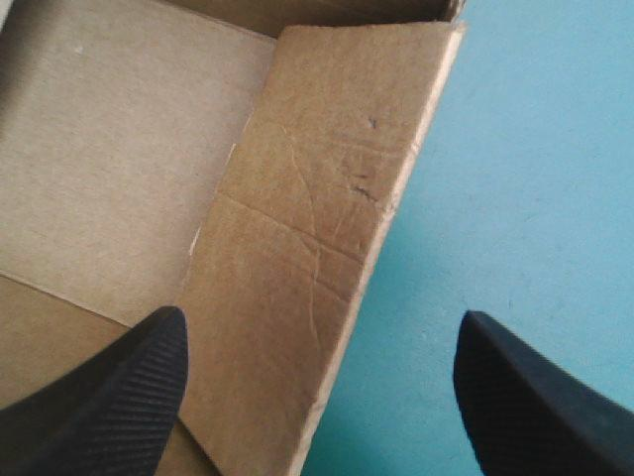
Check: the spot at pixel x=519, y=50 nearer than 20 centimetres to camera? (Y/N)
N
How much distance separates the camera from the spot at pixel x=528, y=195?
Around 26.0 centimetres
How far does the camera sit from the spot at pixel x=430, y=280?
Around 26.3 centimetres
the spot at pixel x=608, y=301 further than 10 centimetres from cam
(Y/N)
Y
What distance is the spot at pixel x=492, y=165 from the camera at?
Around 26.2 centimetres
i need the depth for the spot at pixel x=121, y=174
Around 26.0 centimetres
How far into the scene is the spot at pixel x=633, y=219, counting from the camera?
Around 25.3 centimetres
